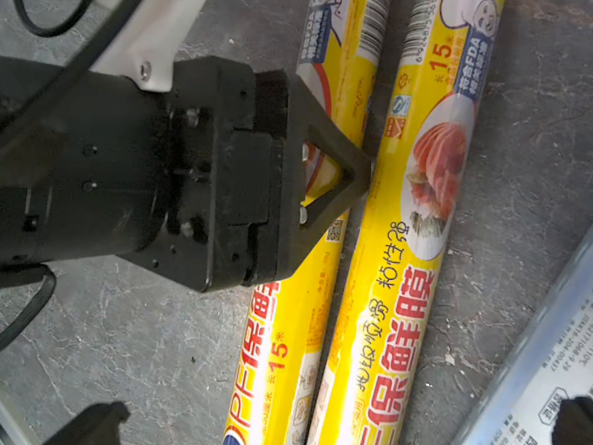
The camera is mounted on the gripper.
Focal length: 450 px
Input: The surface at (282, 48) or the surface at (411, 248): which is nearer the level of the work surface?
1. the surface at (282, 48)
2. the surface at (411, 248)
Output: 1
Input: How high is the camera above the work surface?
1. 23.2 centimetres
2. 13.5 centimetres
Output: 1
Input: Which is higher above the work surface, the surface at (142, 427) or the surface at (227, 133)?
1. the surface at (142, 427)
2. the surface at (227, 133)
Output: 2
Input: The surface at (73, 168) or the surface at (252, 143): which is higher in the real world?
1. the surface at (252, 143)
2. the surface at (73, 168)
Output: 2
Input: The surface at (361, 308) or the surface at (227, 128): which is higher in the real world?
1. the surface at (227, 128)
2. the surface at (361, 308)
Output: 1
